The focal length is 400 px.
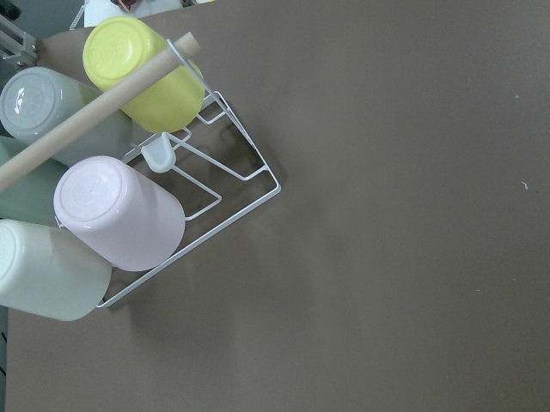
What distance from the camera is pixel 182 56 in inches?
10.07

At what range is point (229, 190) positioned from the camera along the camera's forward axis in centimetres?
41.6

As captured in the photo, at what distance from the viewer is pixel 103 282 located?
12.93 inches

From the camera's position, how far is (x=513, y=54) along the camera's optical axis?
0.385 meters

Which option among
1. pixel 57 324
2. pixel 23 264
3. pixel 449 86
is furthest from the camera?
pixel 57 324

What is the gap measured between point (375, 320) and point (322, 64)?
0.264 m

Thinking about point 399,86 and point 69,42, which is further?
point 69,42

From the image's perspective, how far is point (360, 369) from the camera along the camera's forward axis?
36.0 cm

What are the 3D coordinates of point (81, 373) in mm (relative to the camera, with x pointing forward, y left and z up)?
(411, 200, -171)

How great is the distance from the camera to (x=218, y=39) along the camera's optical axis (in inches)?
17.87

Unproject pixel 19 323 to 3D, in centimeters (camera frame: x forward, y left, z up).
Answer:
(43.6, 28.0, -12.6)

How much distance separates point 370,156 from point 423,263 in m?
0.114

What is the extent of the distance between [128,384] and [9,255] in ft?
0.653

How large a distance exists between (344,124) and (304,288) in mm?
169

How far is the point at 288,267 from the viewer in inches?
15.34

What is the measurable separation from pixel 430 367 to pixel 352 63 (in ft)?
0.996

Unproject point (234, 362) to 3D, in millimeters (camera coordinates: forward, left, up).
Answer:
(383, 40, -148)

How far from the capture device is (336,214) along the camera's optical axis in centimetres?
39.0

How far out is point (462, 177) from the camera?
373 mm

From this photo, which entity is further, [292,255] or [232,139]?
[232,139]

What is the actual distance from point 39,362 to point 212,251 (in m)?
0.222

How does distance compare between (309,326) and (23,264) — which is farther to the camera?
(309,326)

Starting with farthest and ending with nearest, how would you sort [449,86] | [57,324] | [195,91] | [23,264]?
[57,324] > [449,86] > [195,91] > [23,264]
